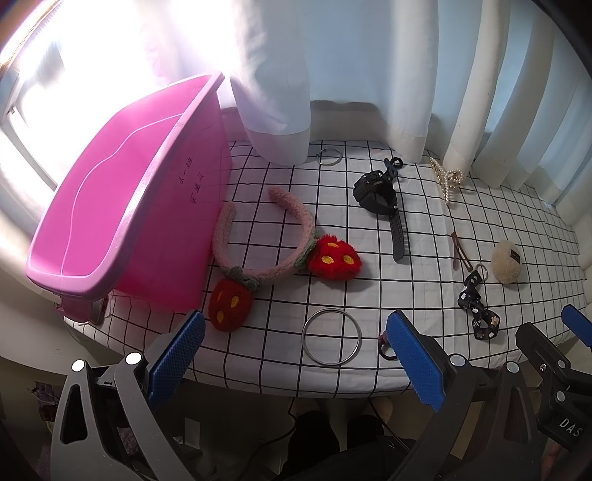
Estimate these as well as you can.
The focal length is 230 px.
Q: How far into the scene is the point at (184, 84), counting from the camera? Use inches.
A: 10.7
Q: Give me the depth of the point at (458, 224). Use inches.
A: 12.5
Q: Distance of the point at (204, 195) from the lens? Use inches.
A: 10.7
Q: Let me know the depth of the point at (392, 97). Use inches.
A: 11.4
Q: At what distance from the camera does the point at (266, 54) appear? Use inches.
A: 8.5
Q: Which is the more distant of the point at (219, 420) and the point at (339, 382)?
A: point at (219, 420)
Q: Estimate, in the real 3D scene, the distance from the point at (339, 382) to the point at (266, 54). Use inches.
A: 16.8
